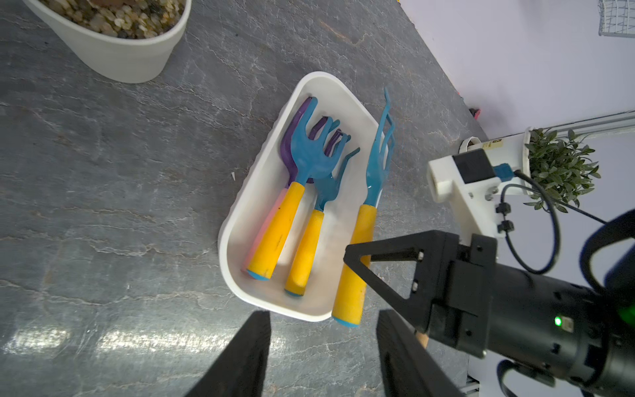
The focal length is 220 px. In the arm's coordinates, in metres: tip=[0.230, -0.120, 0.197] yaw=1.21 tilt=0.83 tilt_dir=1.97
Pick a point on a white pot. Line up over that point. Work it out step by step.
White pot: pixel (131, 61)
Spot straight below the gripper: (320, 321)
Gap right in the picture ≈ -0.071 m
Gap up in the picture ≈ 0.145 m
Picture right, in the arm's axes = (cos(yaw), sin(yaw)) = (cos(1.21), sin(1.21)) = (0.353, 0.936)
Picture up, in the arm's axes = (-sin(yaw), cos(yaw)) = (-0.936, 0.353)
Move = gap right × picture right + gap up × picture up = -0.071 × (0.353, 0.936) + 0.145 × (-0.936, 0.353) = (-0.161, -0.015) m
Goal = tip + move = (0.230, -0.120) + (-0.161, -0.015) = (0.069, -0.135) m
Distance to move = √((-0.161)² + (-0.015)²) = 0.162 m
Lined up to begin with (within 0.02 m)? 0.162 ≥ 0.02, so no
